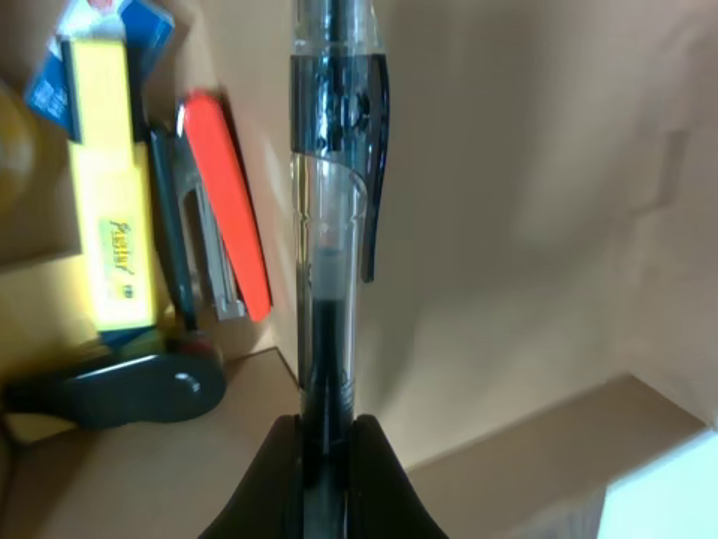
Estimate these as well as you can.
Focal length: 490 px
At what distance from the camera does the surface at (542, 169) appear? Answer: Looks like 14.7 centimeters.
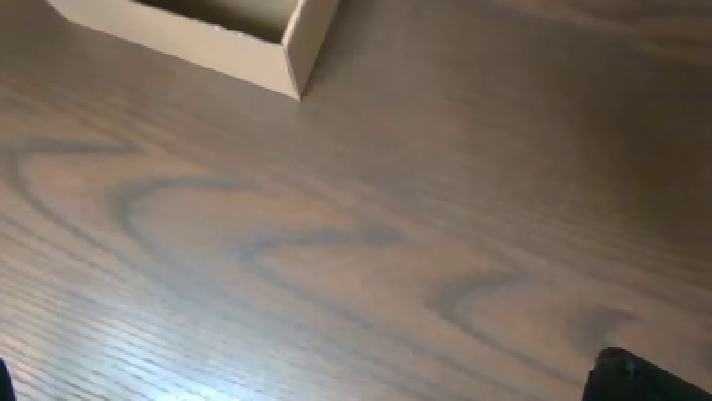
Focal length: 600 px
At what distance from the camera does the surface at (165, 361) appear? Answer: Looks like 40.6 centimeters.
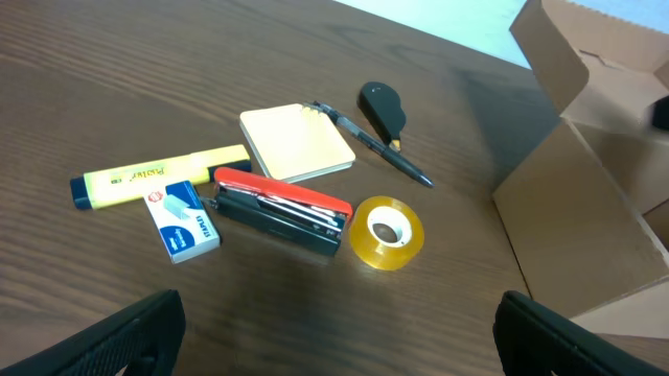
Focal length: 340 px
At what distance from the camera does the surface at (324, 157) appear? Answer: Looks like 29.4 centimeters.
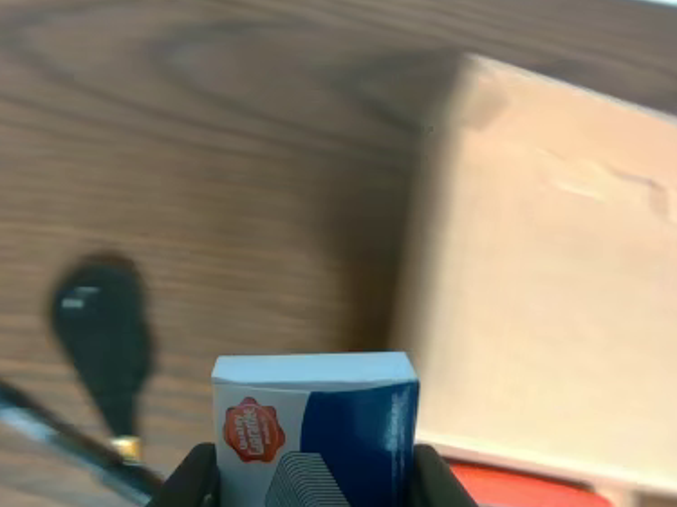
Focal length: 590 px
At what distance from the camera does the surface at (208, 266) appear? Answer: Looks like 31.4 centimeters.
